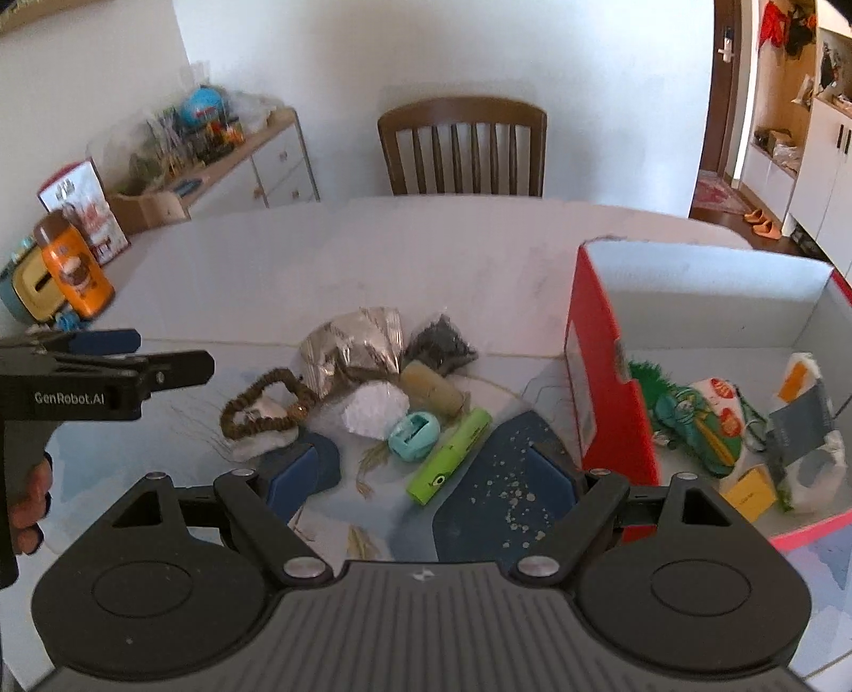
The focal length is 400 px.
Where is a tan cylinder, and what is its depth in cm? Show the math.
Location: (432, 389)
Edges: (402, 372), (461, 414)
Span in the image = √((461 − 402)² + (414 − 372)²) = 72 px
Physical span ≈ 5.5 cm
Distance = focal length × physical span ÷ span in the image = 400 × 5.5 ÷ 72 = 30.6 cm
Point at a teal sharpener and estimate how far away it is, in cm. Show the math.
Location: (414, 437)
Edges: (398, 457), (432, 413)
Span in the image = √((432 − 398)² + (457 − 413)²) = 56 px
Physical span ≈ 3.9 cm
Distance = focal length × physical span ÷ span in the image = 400 × 3.9 ÷ 56 = 27.9 cm
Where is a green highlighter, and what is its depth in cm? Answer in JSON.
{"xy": [450, 458], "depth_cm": 26.2}
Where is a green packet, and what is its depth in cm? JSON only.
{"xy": [687, 421], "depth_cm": 23.0}
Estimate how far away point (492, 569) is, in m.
0.055
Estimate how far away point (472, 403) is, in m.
0.309
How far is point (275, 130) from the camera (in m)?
0.971
